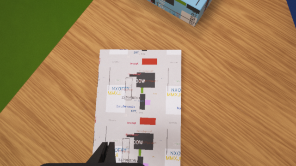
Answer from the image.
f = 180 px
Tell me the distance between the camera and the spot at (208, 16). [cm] 29.3 cm
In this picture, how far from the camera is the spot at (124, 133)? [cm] 26.4 cm
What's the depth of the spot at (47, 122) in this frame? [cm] 29.3 cm
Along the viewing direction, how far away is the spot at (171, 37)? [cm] 29.4 cm
